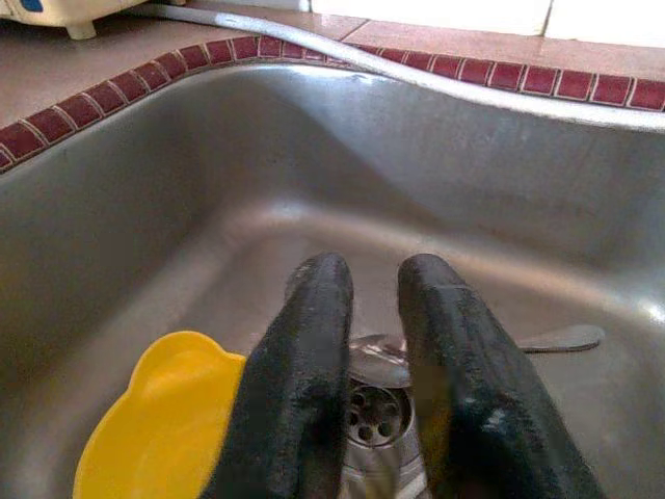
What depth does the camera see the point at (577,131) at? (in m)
0.240 m from the camera.
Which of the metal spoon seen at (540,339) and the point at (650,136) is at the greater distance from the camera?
The metal spoon seen at (540,339) is deeper.
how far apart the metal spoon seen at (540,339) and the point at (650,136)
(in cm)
Somewhere around 14.5 cm.
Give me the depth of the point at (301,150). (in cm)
Depth: 33.5 cm.
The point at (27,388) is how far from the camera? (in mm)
The depth is 242 mm.
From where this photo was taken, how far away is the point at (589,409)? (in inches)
Somewhere near 10.1 in.
